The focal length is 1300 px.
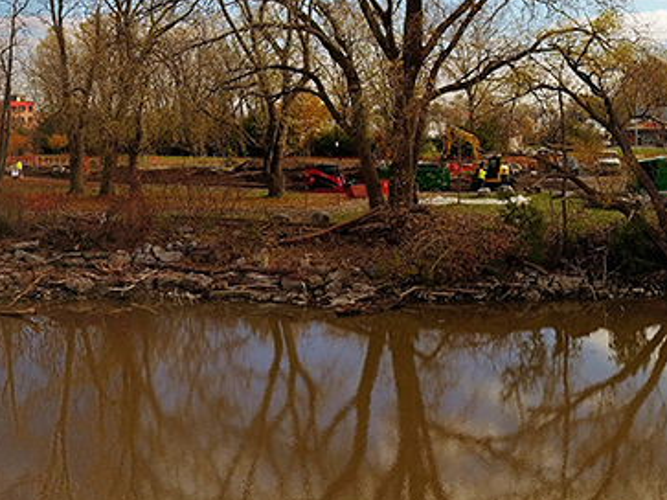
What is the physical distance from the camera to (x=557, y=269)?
2379 cm

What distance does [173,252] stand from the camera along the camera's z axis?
25601mm

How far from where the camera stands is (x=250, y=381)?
653 inches

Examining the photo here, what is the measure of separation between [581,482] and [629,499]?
25.2 inches

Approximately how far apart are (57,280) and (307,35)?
6649 millimetres

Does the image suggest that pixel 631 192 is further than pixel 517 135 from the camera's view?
No

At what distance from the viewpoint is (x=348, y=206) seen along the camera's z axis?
2859cm

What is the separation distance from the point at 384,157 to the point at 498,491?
19.4 m

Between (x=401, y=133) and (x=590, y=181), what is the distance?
656 centimetres

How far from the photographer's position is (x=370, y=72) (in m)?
28.9

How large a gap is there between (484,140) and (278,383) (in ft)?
90.9

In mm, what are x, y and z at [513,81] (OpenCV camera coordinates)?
(3343, -3085, 23423)

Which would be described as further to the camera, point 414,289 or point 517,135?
point 517,135

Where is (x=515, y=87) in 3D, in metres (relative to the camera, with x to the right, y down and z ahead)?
(3.35, -2.96, 23.25)

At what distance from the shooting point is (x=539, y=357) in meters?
18.0

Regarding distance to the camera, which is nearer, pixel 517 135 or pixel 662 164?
pixel 662 164

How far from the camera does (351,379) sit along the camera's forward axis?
1658cm

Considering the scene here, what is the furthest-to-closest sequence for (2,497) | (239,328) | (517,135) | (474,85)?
1. (517,135)
2. (474,85)
3. (239,328)
4. (2,497)

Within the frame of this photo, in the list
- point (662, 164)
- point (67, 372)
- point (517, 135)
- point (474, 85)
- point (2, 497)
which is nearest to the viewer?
point (2, 497)

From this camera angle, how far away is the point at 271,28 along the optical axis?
2508 centimetres

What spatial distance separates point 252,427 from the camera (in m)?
14.2

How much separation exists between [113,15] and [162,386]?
16.5 m

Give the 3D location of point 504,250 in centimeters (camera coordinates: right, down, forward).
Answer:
(320, 1, 2371)
